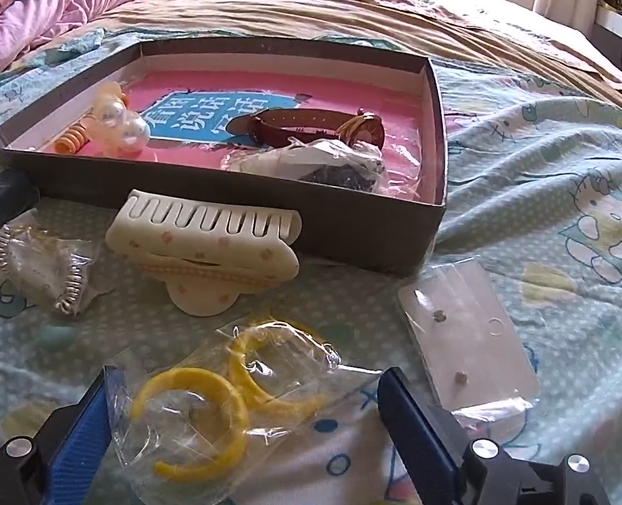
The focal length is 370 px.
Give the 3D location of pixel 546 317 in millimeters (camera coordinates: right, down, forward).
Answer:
(112, 28, 146)

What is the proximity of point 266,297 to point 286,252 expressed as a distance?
30 mm

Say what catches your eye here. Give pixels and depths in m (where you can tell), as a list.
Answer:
- tray (232,194): 0.149 m
- coil bracelet (45,259)
- flat earring card (472,337): 0.132 m

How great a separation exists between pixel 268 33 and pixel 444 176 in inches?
16.82

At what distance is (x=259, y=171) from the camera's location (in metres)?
0.166

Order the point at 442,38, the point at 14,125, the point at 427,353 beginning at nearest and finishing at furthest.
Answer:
the point at 427,353
the point at 14,125
the point at 442,38

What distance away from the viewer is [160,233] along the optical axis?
0.127 metres

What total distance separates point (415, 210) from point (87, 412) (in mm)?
128

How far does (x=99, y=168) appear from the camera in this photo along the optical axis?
0.521 feet

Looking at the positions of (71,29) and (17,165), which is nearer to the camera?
(17,165)

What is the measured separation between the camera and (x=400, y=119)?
265 millimetres

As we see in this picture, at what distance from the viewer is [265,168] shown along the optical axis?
0.166 m

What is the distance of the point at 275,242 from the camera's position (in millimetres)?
130

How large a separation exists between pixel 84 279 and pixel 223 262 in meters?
0.065

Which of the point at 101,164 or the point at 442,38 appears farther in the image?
the point at 442,38

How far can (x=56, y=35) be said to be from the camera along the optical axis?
647 mm

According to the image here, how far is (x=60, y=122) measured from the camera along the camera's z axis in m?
0.254

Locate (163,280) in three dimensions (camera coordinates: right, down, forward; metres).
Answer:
(-0.064, 0.012, 0.151)
